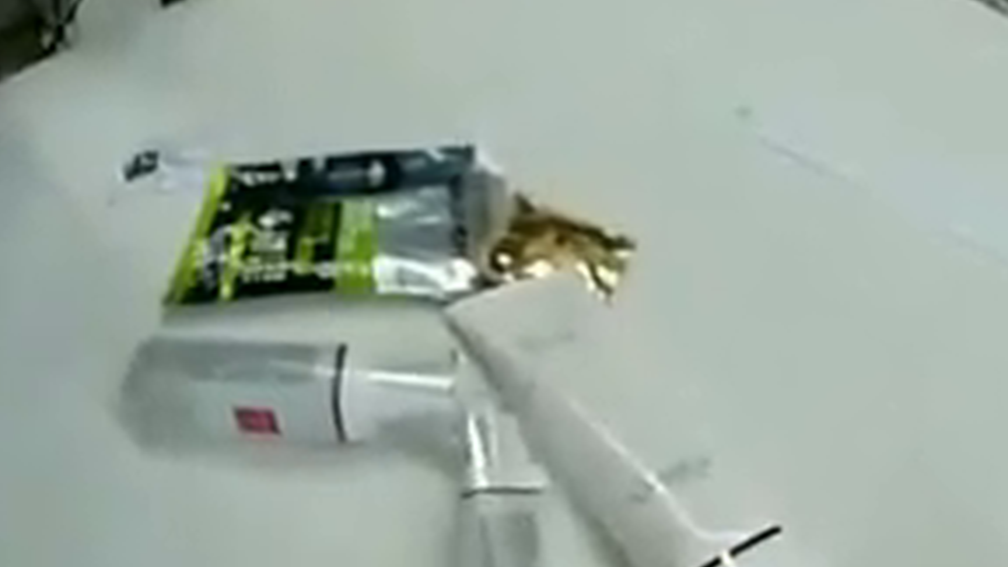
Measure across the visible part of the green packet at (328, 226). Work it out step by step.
Actual span ≈ 15.6 cm
Edges: (195, 230), (507, 222)
Span in pixels = √((507 - 195)² + (230 - 222)²) = 312 px
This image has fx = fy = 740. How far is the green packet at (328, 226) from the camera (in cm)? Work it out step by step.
Depth = focal length · actual span / span in pixels = 740 · 15.6 / 312 = 37.0 cm
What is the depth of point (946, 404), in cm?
27.2
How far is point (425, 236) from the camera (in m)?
0.345
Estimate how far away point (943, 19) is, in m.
0.640
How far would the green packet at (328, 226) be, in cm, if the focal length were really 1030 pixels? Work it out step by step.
Depth = focal length · actual span / span in pixels = 1030 · 15.6 / 312 = 51.5 cm
